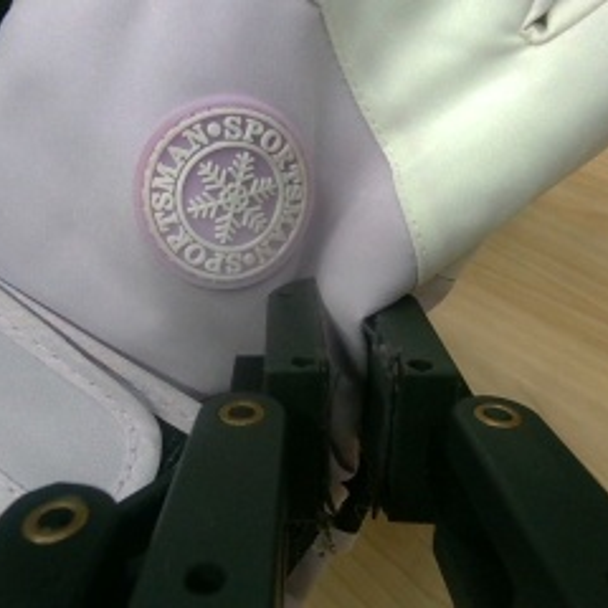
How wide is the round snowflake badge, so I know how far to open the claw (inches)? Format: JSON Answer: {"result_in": 1.1}
